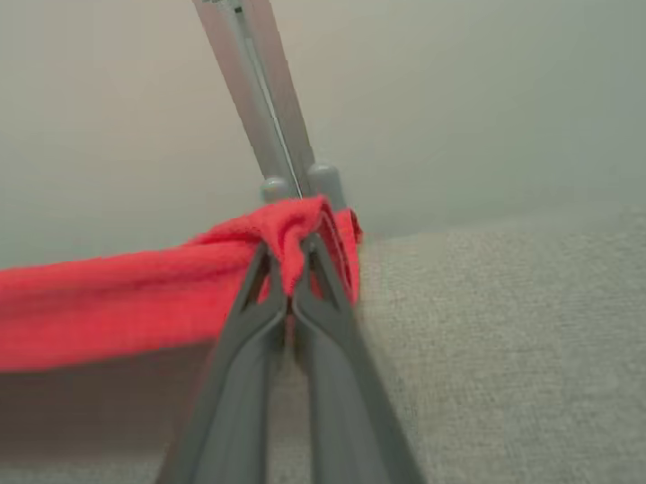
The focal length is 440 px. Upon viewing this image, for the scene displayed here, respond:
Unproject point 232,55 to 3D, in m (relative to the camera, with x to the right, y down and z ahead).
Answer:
(-0.093, -0.193, 0.438)

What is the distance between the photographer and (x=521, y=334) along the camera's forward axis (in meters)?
0.20

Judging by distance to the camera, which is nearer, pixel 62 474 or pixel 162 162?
pixel 62 474

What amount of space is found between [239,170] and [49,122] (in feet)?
0.73

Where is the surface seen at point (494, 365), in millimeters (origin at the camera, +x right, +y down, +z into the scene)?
(68, 49, 189)

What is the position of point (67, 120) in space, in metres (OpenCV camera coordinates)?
(-0.285, -0.135, 0.458)

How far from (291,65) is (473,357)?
35.6 centimetres

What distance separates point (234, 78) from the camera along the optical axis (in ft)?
1.49

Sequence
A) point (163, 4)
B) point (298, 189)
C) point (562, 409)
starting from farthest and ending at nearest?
point (298, 189) > point (163, 4) > point (562, 409)

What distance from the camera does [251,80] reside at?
45.8 centimetres

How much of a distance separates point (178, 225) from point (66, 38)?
0.26 meters

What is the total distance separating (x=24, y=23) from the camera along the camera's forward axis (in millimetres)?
389

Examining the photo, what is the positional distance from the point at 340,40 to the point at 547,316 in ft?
1.08

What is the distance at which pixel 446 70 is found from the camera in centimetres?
43.6

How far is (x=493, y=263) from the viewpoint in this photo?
23.5cm

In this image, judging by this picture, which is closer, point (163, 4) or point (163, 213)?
point (163, 4)

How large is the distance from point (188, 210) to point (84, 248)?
168 mm

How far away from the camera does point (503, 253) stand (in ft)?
0.78

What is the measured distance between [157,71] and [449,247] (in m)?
0.35

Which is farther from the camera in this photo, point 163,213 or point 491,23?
point 163,213

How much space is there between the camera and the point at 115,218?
55.5 centimetres

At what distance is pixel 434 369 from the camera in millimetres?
192

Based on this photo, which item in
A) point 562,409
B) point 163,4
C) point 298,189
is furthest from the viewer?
point 298,189
